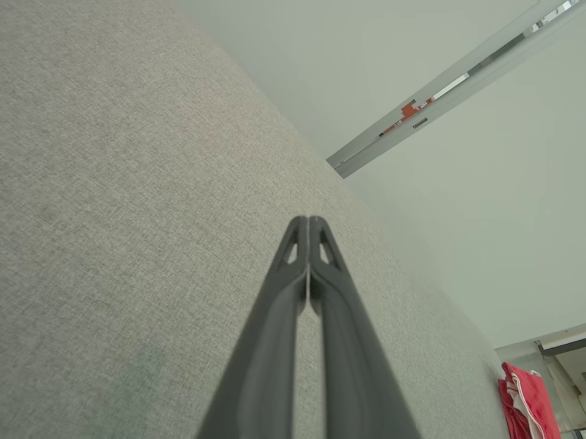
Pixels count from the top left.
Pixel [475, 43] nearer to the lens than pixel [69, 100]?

no

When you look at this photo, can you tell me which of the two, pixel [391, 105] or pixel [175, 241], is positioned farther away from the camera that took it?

The farther one is pixel [391, 105].

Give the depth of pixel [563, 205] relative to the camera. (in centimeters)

Its depth is about 73.9 cm.

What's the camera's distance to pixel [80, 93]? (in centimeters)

Roughly 19.9 cm.

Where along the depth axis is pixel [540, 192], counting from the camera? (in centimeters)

Approximately 73.1 cm.

